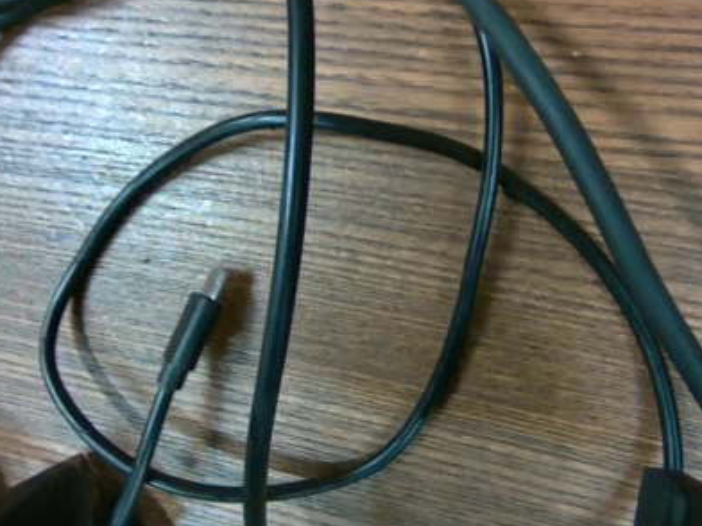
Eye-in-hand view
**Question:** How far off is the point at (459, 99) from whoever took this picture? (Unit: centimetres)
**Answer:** Somewhere near 11.7 cm.

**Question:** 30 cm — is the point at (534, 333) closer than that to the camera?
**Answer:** yep

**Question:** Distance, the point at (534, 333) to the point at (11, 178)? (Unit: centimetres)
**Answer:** About 12.7 cm.

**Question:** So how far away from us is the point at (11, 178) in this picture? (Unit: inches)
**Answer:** Looks like 5.7 in.

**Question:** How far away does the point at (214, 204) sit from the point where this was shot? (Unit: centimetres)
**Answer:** 13.1 cm or so.

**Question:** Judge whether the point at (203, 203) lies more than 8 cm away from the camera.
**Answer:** yep

